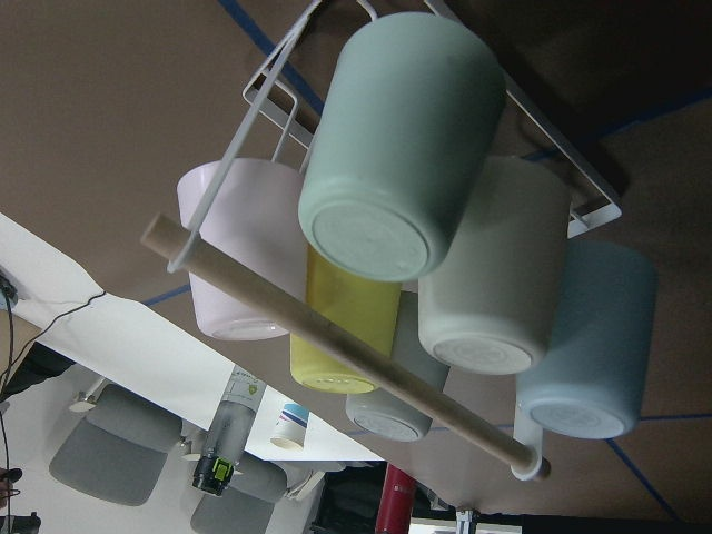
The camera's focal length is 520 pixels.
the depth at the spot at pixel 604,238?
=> Approx. 14.9 in.
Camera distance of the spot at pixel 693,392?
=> Approx. 20.4 in.
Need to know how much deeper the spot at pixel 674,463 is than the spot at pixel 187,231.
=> Approx. 18.2 in.
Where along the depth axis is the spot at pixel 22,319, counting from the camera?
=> Approx. 42.5 in.
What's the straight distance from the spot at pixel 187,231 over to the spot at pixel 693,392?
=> Approx. 20.9 in.
